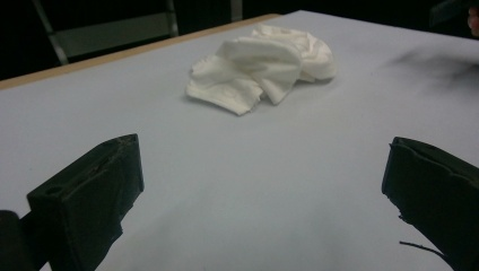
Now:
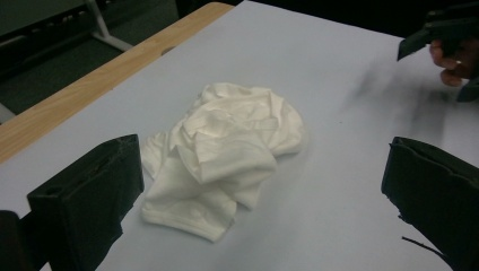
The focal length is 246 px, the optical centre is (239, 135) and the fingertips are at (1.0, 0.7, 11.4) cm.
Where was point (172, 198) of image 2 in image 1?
[211, 79]
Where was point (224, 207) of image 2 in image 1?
[251, 88]
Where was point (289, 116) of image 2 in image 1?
[320, 48]
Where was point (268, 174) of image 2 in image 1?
[294, 67]
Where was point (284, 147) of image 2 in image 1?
[309, 61]
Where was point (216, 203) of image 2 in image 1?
[245, 87]
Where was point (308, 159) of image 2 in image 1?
[335, 89]
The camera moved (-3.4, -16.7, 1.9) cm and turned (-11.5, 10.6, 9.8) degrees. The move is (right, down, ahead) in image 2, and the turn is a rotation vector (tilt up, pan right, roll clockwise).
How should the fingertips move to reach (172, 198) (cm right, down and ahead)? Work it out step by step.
Same point in image 1: (211, 79)
Lens distortion: small
Without the rotation = (211, 79) rotated by (11.5, -10.6, -9.8) degrees = (145, 31)
Disparity in y = 31 - 198 = -167 px
Pixels from centre = 31 - 135 = -104 px
Depth = (focal length · move down - pixels from centre · move ahead) / disparity = (246 · (-16.7) - (-104) · 1.9) / (-167) = (-4108.2 - (-197.6)) / (-167) = -3910.6 / (-167) = 23.4 cm
Right of the camera = (x - centre x) · depth / focal length = (172 - 239) · 23.4 / 246 = -6.4 cm
Down from the camera = (y - centre y) · depth / focal length = (198 - 135) · 23.4 / 246 = 6.0 cm
From the fingertips = (right, down, depth) - fingertips = (-6.4, 6.0, 23.4) - (1.0, 0.7, 11.4) = (-7.4, 5.3, 12.0) cm
If I closed now, would that point be between the fingertips? no
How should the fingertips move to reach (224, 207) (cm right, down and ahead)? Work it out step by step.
Same point in image 1: (251, 88)
Lens distortion: small
Without the rotation = (251, 88) rotated by (11.5, -10.6, -9.8) degrees = (191, 36)
Disparity in y = 36 - 207 = -171 px
Pixels from centre = 36 - 135 = -99 px
Depth = (focal length · move down - pixels from centre · move ahead) / disparity = (246 · (-16.7) - (-99) · 1.9) / (-171) = (-4108.2 - (-188.1)) / (-171) = -3920.1 / (-171) = 22.9 cm
Right of the camera = (x - centre x) · depth / focal length = (224 - 239) · 22.9 / 246 = -1.4 cm
Down from the camera = (y - centre y) · depth / focal length = (207 - 135) · 22.9 / 246 = 6.7 cm
From the fingertips = (right, down, depth) - fingertips = (-1.4, 6.7, 22.9) - (1.0, 0.7, 11.4) = (-2.4, 6.0, 11.5) cm
If I closed now, would that point be between the fingertips? no
